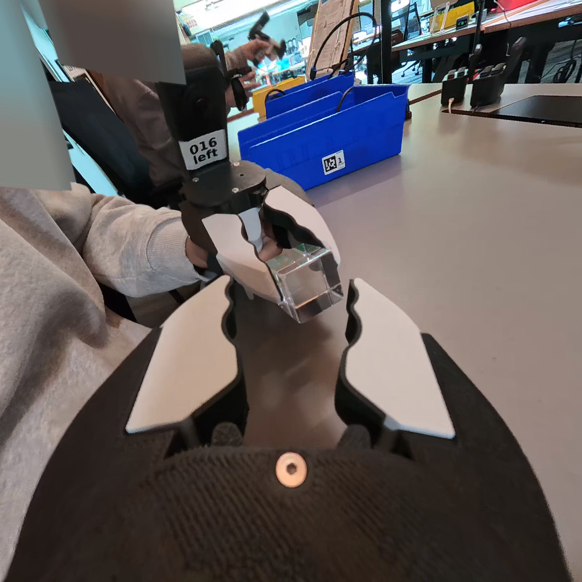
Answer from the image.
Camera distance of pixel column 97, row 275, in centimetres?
34.0cm.

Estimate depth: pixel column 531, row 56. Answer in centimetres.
171.4cm.

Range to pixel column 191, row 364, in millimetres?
77mm.

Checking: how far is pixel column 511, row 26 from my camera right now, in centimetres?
144.5cm.

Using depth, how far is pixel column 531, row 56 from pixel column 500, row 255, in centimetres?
254.8cm.

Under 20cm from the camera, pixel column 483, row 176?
Nope.

